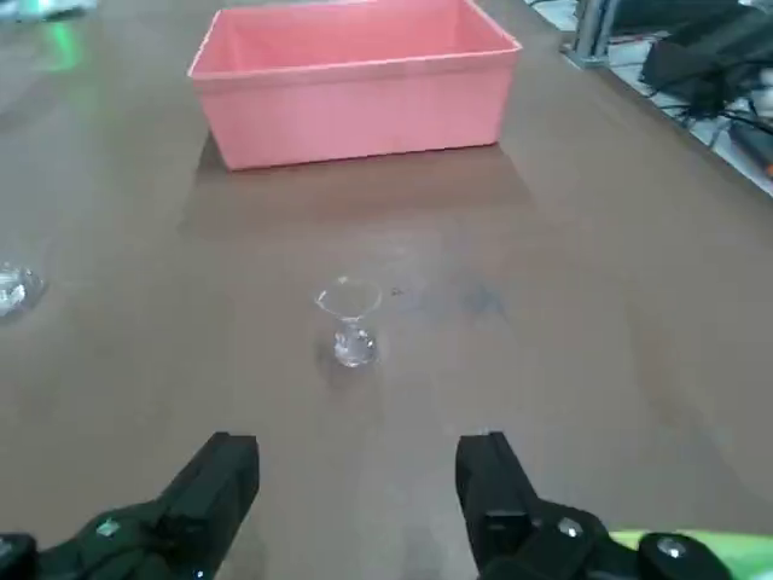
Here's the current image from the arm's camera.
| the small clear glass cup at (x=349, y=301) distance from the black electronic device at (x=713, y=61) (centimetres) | 54.7 |
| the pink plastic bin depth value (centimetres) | 43.7 |
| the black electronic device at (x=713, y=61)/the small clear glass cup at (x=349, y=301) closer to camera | small clear glass cup |
